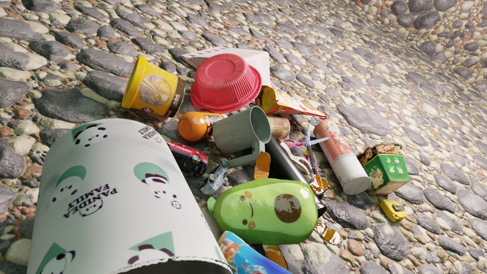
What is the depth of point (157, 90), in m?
0.73
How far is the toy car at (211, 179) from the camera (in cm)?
70.2
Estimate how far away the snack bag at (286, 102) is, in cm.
95.3
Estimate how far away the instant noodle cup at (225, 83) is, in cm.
88.8
